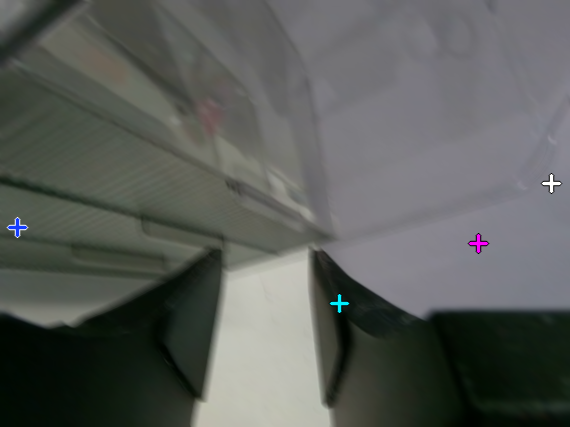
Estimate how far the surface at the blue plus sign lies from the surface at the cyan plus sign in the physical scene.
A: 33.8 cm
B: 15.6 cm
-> B: 15.6 cm
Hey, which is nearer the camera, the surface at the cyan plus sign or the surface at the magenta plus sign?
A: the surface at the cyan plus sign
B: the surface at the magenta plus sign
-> A: the surface at the cyan plus sign
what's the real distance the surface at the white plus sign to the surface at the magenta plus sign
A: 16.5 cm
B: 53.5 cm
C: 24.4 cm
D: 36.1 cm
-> A: 16.5 cm
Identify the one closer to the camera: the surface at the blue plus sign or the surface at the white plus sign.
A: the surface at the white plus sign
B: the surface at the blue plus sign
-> B: the surface at the blue plus sign
